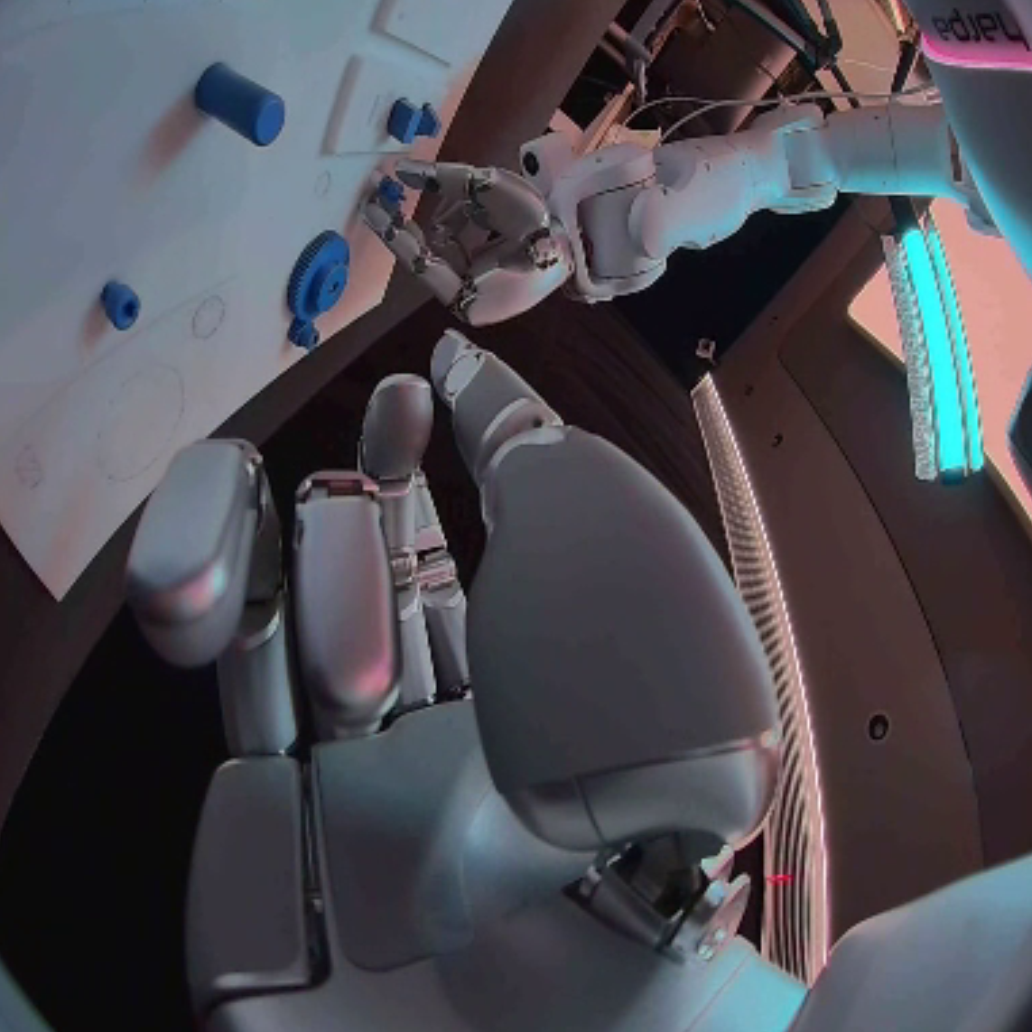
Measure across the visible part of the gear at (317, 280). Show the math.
Real size ≈ 7.5 cm
Edge pixels: (290, 336), (340, 236)
Apparent size = √((340 − 290)² + (336 − 236)²) = 112 px
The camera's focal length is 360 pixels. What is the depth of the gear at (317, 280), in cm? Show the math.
Depth = focal length × real size / apparent size = 360 × 7.5 / 112 = 24.1 cm
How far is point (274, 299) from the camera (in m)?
0.221
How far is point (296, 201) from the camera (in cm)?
18.3
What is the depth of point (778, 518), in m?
1.631
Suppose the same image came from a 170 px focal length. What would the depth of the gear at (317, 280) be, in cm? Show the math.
Depth = focal length × real size / apparent size = 170 × 7.5 / 112 = 11.4 cm
